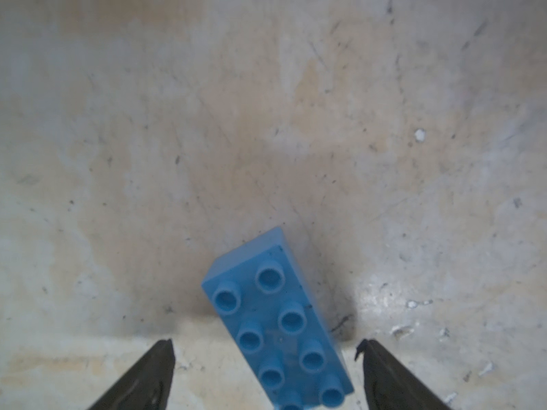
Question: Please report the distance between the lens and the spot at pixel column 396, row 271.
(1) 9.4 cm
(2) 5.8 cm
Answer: 1

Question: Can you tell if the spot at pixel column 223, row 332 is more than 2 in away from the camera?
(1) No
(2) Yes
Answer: 2

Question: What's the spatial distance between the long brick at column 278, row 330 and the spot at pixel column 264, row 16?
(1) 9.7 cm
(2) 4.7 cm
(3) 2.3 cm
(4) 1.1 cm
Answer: 1

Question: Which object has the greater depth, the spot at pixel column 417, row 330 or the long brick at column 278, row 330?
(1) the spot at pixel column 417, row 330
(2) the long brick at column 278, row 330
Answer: 1

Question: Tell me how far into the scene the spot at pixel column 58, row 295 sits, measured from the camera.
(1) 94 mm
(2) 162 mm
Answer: 1

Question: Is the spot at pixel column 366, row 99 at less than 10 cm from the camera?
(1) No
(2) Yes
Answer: 2

